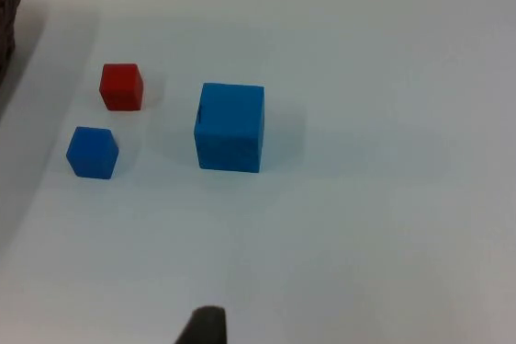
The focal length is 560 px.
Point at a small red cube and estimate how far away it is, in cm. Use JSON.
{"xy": [120, 85], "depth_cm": 47.6}
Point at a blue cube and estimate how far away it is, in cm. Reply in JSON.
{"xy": [230, 111], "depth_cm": 42.4}
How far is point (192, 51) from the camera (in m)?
0.542
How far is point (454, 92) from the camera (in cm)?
50.6
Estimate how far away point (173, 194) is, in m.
0.440
